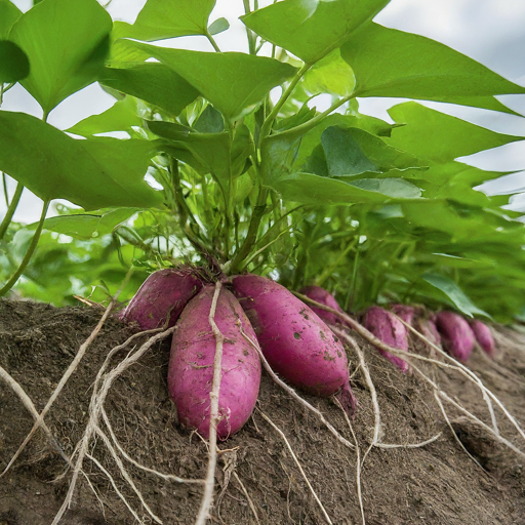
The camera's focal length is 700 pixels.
Straight-line distance, the green leaf at pixel 226,77 to the cluster of sweet potatoes at pixel 243,345?
a: 15 inches
b: 36 inches
c: 23 inches
d: 9 inches
d: 9 inches

So how far is the green stem at pixel 250,231 from the purple sweet potato at pixel 201,365?
a: 4 inches
b: 6 inches
b: 6 inches

Which is farther away in this picture, the green leaf at pixel 226,77 or the green stem at pixel 250,231?
a: the green stem
b: the green leaf
a: the green stem

